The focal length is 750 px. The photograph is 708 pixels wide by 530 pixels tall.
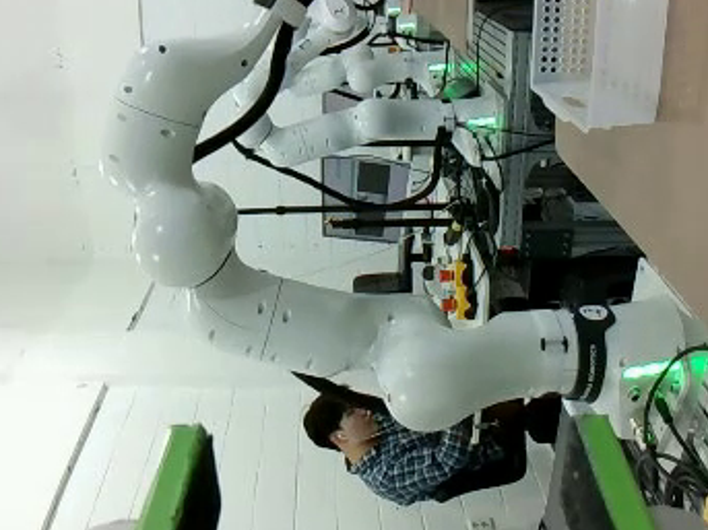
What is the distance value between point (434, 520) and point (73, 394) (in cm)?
203.3

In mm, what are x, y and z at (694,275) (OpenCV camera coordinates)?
(300, 10, 612)

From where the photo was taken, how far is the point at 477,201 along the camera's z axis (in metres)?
2.171

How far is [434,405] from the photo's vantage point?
82.9 centimetres

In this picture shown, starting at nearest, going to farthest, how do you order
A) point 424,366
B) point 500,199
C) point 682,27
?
1. point 682,27
2. point 424,366
3. point 500,199

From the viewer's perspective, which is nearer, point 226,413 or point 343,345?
point 343,345

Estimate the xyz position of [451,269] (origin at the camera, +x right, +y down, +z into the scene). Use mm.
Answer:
(298, 13, 2281)

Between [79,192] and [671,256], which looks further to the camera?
[79,192]

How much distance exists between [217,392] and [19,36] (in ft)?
8.549

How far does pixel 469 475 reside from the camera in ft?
8.166

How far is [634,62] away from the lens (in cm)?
66.2

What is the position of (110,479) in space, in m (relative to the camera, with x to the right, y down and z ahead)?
(-1.129, 0.998, 3.243)

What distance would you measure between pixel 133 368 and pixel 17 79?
2.059 m

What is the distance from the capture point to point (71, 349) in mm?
4166

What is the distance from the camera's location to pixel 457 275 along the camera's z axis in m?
2.222

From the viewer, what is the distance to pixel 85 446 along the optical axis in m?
3.429

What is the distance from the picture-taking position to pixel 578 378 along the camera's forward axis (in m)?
0.893

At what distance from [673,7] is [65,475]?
130.61 inches

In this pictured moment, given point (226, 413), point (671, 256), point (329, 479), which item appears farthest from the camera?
point (226, 413)

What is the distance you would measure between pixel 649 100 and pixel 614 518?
2.143 ft

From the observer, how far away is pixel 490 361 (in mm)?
857

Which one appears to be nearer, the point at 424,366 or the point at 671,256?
the point at 671,256

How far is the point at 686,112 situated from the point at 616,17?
113mm
